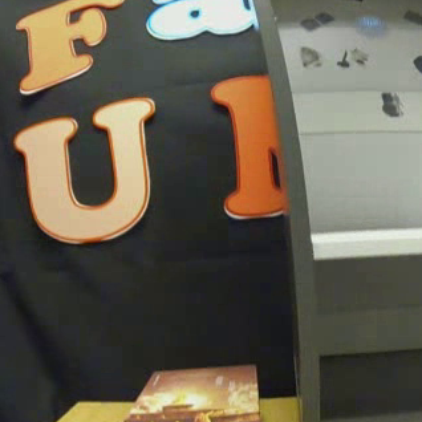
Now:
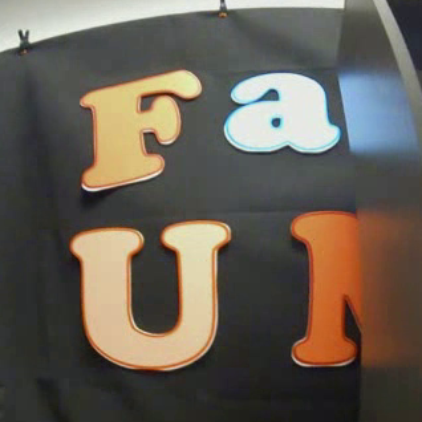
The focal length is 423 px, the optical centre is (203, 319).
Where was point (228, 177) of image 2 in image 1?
[153, 62]
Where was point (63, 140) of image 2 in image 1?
[2, 59]
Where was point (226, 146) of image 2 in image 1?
[149, 39]
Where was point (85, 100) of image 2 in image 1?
[20, 24]
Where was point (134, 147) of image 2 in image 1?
[65, 53]
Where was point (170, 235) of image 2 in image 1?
[100, 116]
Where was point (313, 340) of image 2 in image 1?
[244, 192]
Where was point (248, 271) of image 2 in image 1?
[175, 137]
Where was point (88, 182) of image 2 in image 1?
[25, 87]
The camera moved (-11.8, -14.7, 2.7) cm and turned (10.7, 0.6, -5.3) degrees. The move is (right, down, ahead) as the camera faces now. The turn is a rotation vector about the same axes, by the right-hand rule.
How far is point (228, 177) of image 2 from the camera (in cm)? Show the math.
Match in image 1: (153, 62)
Lens distortion: too large to triangulate
Depth ≈ 78.9 cm
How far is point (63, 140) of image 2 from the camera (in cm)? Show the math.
Match in image 1: (2, 59)
Lens distortion: too large to triangulate
Depth ≈ 86.2 cm
